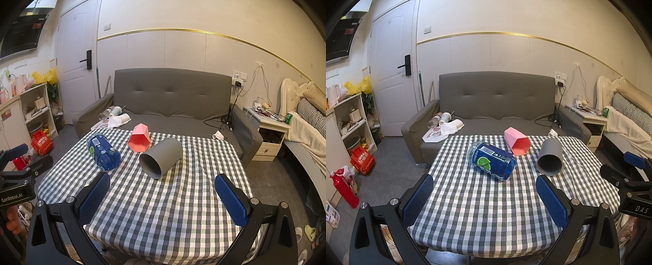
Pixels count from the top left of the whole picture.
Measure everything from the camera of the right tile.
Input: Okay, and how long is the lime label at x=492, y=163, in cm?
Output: 9.8 cm
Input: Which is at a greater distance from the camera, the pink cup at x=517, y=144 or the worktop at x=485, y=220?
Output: the pink cup
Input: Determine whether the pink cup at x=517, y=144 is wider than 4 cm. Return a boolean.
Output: true
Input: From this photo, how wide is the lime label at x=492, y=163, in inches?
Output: 2.6 in
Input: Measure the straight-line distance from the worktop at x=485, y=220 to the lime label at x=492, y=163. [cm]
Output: 12.6 cm
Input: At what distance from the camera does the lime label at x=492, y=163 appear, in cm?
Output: 27.7 cm
